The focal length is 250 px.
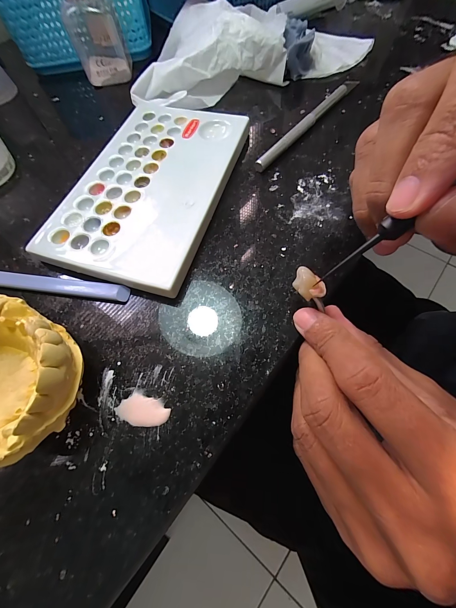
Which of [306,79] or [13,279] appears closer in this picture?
[13,279]

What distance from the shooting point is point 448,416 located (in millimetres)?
101

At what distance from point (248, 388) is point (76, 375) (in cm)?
7.4

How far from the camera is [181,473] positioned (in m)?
0.103

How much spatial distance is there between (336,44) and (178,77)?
0.166 metres

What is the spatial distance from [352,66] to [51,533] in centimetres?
38.3

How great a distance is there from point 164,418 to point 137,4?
35.5 centimetres

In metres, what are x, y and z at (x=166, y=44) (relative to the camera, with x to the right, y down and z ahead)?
(-0.059, -0.252, 0.242)

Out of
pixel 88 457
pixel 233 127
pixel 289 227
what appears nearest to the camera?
pixel 88 457

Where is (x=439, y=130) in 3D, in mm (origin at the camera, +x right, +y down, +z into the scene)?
(62, -51, 73)

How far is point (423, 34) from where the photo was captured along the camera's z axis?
24.9 centimetres

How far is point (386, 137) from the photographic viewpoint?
0.088 metres

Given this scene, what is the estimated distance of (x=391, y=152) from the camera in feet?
0.287

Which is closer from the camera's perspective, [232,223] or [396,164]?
[396,164]

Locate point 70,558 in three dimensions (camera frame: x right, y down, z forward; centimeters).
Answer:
(-5.9, 9.5, 9.3)

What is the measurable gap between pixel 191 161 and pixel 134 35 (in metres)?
0.192

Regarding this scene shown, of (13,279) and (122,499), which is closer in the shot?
(122,499)

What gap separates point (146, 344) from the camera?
12.8cm

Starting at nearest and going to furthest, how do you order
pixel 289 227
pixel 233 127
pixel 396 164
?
pixel 396 164
pixel 289 227
pixel 233 127

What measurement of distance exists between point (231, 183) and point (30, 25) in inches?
10.10

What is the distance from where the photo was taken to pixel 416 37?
0.247 meters

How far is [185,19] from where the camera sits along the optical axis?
230 millimetres

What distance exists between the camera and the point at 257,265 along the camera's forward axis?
14.5cm
